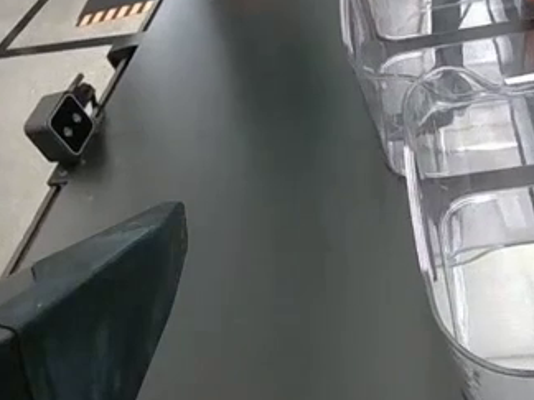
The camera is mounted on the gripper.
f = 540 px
Q: How far does the TCP still need to travel forward to reach the level of the small black clamp block?
1) 32.6 cm 2) 55.3 cm
A: 1) 32.6 cm
Q: Compute the lateral displacement of the small black clamp block from the center of the fingertips.
1) right by 23.7 cm 2) left by 23.7 cm
A: 2) left by 23.7 cm
